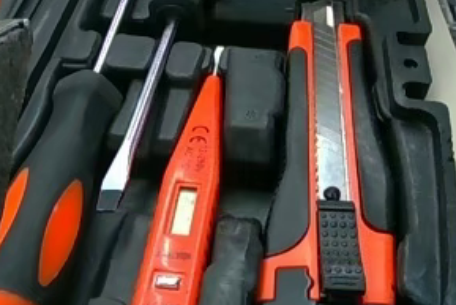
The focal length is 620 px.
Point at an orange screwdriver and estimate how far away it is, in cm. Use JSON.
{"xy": [164, 302], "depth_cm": 16.0}
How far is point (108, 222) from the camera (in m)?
0.19
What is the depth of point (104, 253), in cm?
18.3
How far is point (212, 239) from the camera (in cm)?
17.9
